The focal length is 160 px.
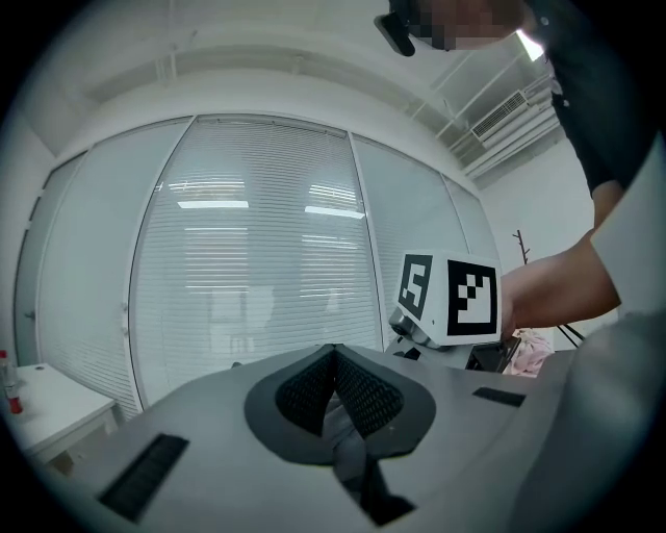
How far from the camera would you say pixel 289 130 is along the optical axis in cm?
79.8

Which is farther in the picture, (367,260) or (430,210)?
(430,210)

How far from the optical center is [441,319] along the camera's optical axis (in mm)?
91

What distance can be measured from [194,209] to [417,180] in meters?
1.480

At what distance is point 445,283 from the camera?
9.4 cm

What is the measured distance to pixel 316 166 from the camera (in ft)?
2.585

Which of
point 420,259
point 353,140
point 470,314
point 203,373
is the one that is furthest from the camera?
point 353,140

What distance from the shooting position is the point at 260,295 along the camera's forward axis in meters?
0.558

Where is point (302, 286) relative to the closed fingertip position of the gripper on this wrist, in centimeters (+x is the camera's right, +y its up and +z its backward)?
(-13.3, -2.3, -50.9)

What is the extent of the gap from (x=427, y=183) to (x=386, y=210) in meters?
0.686

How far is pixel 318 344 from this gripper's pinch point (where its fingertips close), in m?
0.542

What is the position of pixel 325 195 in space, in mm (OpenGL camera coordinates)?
(-42, 368, -755)

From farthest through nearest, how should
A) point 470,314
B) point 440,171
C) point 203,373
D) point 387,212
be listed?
point 440,171 → point 387,212 → point 203,373 → point 470,314

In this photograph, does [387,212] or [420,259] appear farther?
[387,212]

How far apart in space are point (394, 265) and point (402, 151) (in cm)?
108.7

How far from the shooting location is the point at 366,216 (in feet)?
2.602

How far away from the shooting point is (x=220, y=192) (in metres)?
0.578

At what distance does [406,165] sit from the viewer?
3.627 feet

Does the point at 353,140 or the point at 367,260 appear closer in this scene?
the point at 367,260

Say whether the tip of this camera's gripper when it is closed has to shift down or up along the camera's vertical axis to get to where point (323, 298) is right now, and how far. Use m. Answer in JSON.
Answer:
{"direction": "down", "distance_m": 0.072}

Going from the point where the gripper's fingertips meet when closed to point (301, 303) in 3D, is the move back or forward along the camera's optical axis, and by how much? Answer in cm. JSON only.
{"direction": "forward", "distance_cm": 49.3}

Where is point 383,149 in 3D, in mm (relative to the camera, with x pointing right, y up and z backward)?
(400, 950, -1058)

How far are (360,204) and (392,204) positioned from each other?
244mm

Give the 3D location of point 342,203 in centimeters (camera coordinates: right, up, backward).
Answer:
(4.8, 33.2, -77.8)

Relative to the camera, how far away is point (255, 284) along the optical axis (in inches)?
22.00

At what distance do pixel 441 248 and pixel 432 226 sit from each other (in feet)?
0.557

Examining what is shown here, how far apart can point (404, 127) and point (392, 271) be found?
1.784 metres
